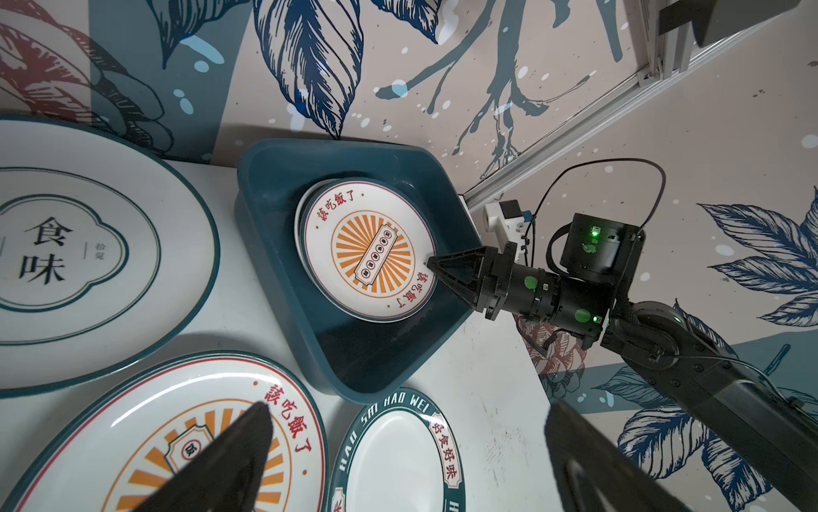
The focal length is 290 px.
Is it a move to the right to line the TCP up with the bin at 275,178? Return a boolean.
false
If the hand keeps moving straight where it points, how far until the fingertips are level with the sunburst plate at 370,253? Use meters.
0.266 m
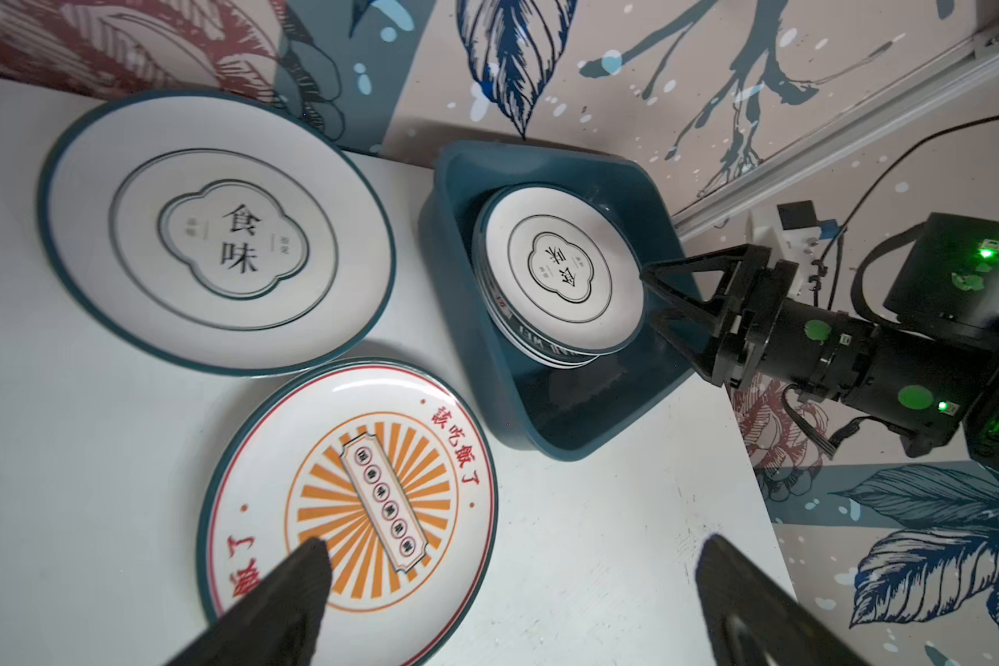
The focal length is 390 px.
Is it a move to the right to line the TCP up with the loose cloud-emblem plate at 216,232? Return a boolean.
false
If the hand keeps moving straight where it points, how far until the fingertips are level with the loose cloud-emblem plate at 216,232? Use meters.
0.182 m
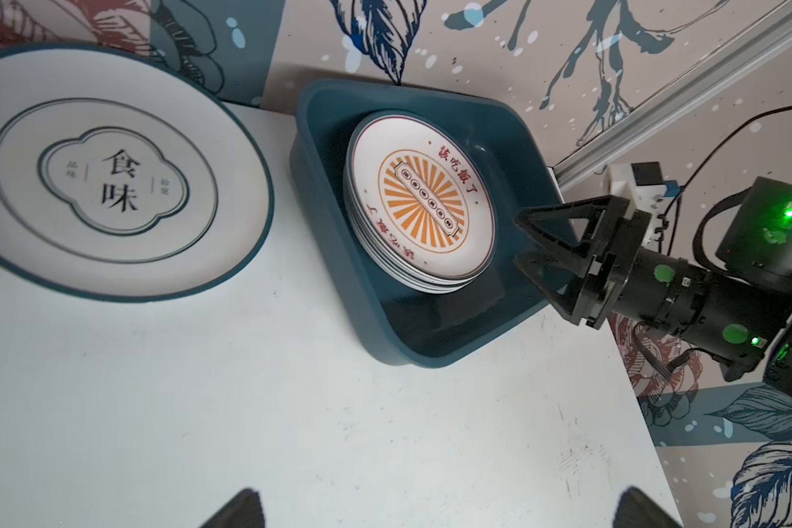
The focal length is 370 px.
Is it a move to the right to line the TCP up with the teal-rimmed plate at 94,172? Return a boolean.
false
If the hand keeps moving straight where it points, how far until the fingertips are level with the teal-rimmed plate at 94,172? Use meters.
0.199 m
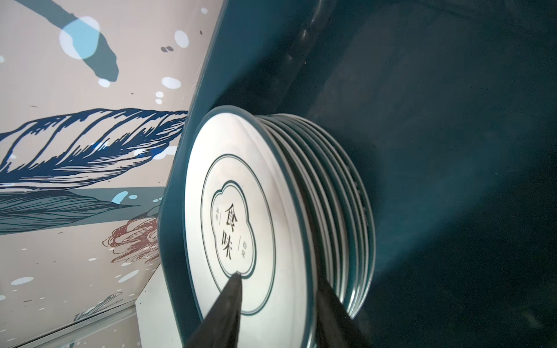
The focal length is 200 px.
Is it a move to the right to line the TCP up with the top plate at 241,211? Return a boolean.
false
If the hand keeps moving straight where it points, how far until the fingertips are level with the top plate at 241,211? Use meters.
0.059 m
